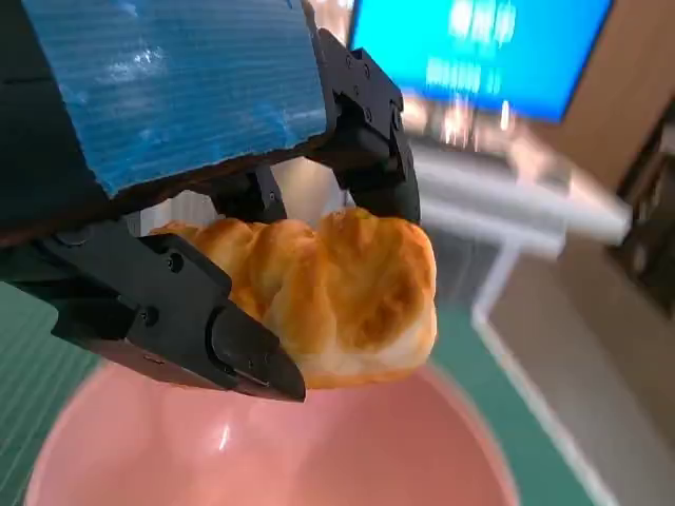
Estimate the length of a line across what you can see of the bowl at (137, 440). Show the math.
Physical size ≈ 17.8 cm
Edges: (50, 434), (489, 434)
Apparent size = 489 - 50 = 439 px
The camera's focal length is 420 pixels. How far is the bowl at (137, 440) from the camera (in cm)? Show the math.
Depth = focal length · physical size / apparent size = 420 · 17.8 / 439 = 17.0 cm
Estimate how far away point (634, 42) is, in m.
2.17
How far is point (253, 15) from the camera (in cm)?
6.7
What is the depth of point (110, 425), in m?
0.17
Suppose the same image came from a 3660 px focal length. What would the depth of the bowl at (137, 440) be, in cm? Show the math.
Depth = focal length · physical size / apparent size = 3660 · 17.8 / 439 = 148.4 cm
